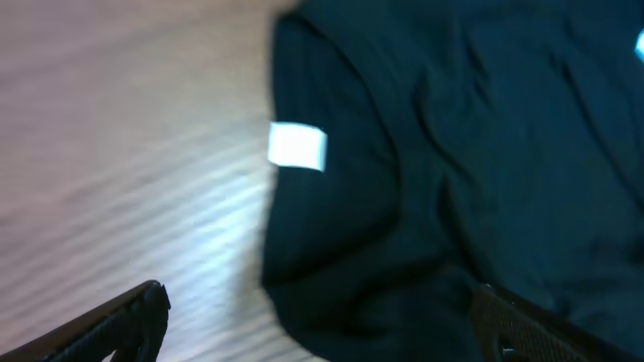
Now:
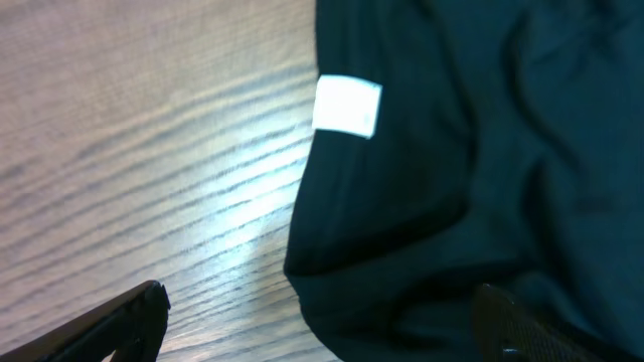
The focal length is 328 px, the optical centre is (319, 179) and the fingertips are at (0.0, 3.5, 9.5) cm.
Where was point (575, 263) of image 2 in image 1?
[479, 254]
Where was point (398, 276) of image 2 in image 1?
[352, 277]
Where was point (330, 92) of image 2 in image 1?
[285, 136]
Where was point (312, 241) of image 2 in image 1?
[280, 258]
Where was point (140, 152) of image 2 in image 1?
[125, 196]
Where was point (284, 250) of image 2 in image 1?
[256, 268]
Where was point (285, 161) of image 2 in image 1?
[253, 194]
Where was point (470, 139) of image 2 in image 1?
[395, 166]
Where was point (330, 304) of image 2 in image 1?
[299, 305]
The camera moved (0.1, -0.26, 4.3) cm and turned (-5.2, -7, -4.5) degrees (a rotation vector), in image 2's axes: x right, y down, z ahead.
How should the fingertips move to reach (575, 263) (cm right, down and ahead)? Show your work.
In image 1: (479, 254)
Lens distortion: small
Corrected for the turn = (479, 254) rotated by (5.2, 7, 4.5) degrees = (523, 242)
Disparity in x = 523 - 575 = -52 px
Pixels from centre = 523 - 319 = 204 px
Depth = (focal length * move right - pixels from centre * move ahead) / disparity = (328 * 0.1 - 204 * 4.3) / (-52) = (32.8 - 877.2) / (-52) = -844.4 / (-52) = 16.2 cm
Right of the camera ≈ 12.8 cm
Down from the camera ≈ 4.2 cm
From the fingertips = (right, down, depth) - fingertips = (12.8, 4.2, 16.2) - (0.0, 3.5, 9.5) = (12.8, 0.7, 6.7) cm
Would the fingertips close on that exact spot? no
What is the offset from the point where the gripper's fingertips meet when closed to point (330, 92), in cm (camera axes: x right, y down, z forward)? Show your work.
In image 1: (285, 136)
Lens distortion: small
Corrected for the turn = (285, 136) rotated by (5.2, 7, 4.5) degrees = (330, 105)
Disparity in y = 105 - 92 = 13 px
Pixels from centre = 105 - 179 = -74 px
Depth = (focal length * move down - pixels from centre * move ahead) / disparity = (328 * (-0.26) - (-74) * 4.3) / 13 = (-85.28 - (-318.2)) / 13 = 232.92 / 13 = 17.9 cm
Right of the camera = (x - centre x) * depth / focal length = (330 - 319) * 17.9 / 328 = 0.6 cm
Down from the camera = (y - centre y) * depth / focal length = (92 - 179) * 17.9 / 328 = -4.7 cm
From the fingertips = (right, down, depth) - fingertips = (0.6, -4.7, 17.9) - (0.0, 3.5, 9.5) = (0.6, -8.2, 8.4) cm
Would the fingertips close on that exact spot? no
